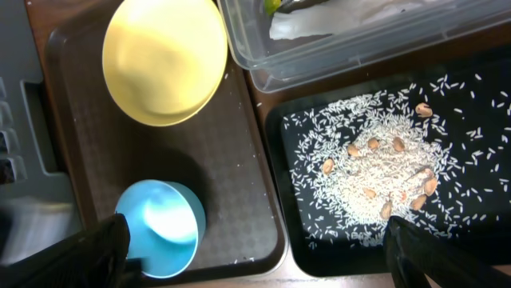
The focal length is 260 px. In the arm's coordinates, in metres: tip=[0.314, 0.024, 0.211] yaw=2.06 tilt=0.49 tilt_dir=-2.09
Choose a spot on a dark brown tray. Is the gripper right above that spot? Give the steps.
Dark brown tray: pixel (203, 153)
Where the gripper would land: (305, 170)
Gap right in the image ≈ -0.132 m
Gap up in the image ≈ 0.017 m
Image right, in the arm's axes = (cos(yaw), sin(yaw)) = (cos(2.06), sin(2.06)) = (-0.470, 0.883)
Image up, in the arm's axes = (-sin(yaw), cos(yaw)) = (-0.883, -0.470)
Move = gap right × image right + gap up × image up = -0.132 × (-0.470, 0.883) + 0.017 × (-0.883, -0.470) = (0.047, -0.125) m
New position = tip + move = (0.314, 0.024) + (0.047, -0.125) = (0.361, -0.101) m
Distance to move = √(0.047² + (-0.125)²) = 0.134 m
Lined up (within 0.02 m)? 0.134 ≥ 0.02, so no
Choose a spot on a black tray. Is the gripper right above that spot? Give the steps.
Black tray: pixel (338, 259)
Where the gripper would land: (305, 170)
Gap right in the image ≈ 0.039 m
Gap up in the image ≈ -0.100 m
Image right, in the arm's axes = (cos(yaw), sin(yaw)) = (cos(2.06), sin(2.06)) = (-0.470, 0.883)
Image up, in the arm's axes = (-sin(yaw), cos(yaw)) = (-0.883, -0.470)
Move = gap right × image right + gap up × image up = 0.039 × (-0.470, 0.883) + (-0.100) × (-0.883, -0.470) = (0.070, 0.081) m
New position = tip + move = (0.314, 0.024) + (0.070, 0.081) = (0.384, 0.105) m
Distance to move = √(0.070² + 0.081²) = 0.107 m
Lined up (within 0.02 m)? 0.107 ≥ 0.02, so no
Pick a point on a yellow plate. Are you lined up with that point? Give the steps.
Yellow plate: pixel (165, 44)
Where the gripper would land: (305, 170)
Gap right in the image ≈ -0.186 m
Gap up in the image ≈ 0.161 m
Image right, in the arm's axes = (cos(yaw), sin(yaw)) = (cos(2.06), sin(2.06)) = (-0.470, 0.883)
Image up, in the arm's axes = (-sin(yaw), cos(yaw)) = (-0.883, -0.470)
Move = gap right × image right + gap up × image up = -0.186 × (-0.470, 0.883) + 0.161 × (-0.883, -0.470) = (-0.055, -0.240) m
New position = tip + move = (0.314, 0.024) + (-0.055, -0.240) = (0.259, -0.216) m
Distance to move = √((-0.055)² + (-0.240)²) = 0.246 m
Lined up (within 0.02 m)? 0.246 ≥ 0.02, so no
